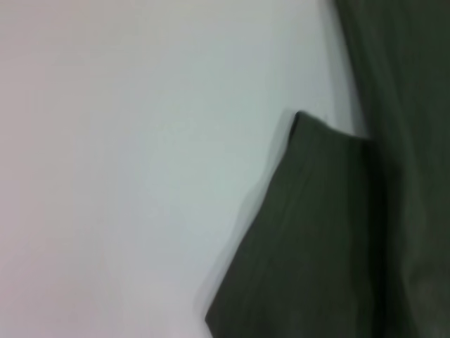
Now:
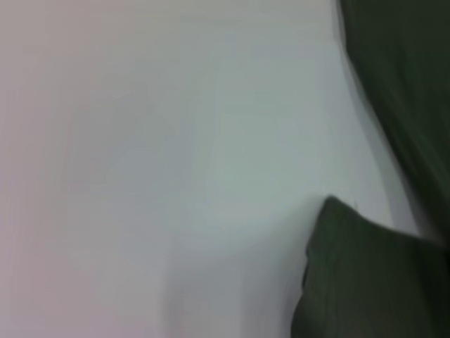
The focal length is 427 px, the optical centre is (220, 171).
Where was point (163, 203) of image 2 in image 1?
[101, 46]
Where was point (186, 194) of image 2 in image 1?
[128, 42]
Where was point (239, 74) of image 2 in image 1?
out of view
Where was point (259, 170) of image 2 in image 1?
[208, 34]
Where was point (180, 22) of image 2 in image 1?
out of view
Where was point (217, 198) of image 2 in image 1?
[160, 52]
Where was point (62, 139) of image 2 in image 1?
out of view
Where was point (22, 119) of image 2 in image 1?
out of view
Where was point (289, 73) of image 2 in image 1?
out of view
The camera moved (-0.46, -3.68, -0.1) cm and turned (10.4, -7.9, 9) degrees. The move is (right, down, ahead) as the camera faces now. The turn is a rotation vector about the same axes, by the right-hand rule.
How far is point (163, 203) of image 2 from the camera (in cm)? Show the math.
In image 1: (101, 46)
Lens distortion: small
Corrected for the turn = (101, 46) rotated by (-10.4, 7.9, -9) degrees = (154, 143)
Parallax in y = 143 - 203 = -60 px
Pixels from centre = 143 - 171 = -28 px
Depth = (focal length * move down - pixels from centre * move ahead) / parallax = (427 * (-3.68) - (-28) * (-0.1)) / (-60) = (-1571.36 - 2.8) / (-60) = -1574.16 / (-60) = 26.2 cm
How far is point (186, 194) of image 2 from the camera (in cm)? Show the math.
In image 1: (128, 42)
Lens distortion: small
Corrected for the turn = (128, 42) rotated by (-10.4, 7.9, -9) degrees = (178, 135)
Parallax in y = 135 - 194 = -59 px
Pixels from centre = 135 - 171 = -36 px
Depth = (focal length * move down - pixels from centre * move ahead) / parallax = (427 * (-3.68) - (-36) * (-0.1)) / (-59) = (-1571.36 - 3.6) / (-59) = -1574.96 / (-59) = 26.7 cm
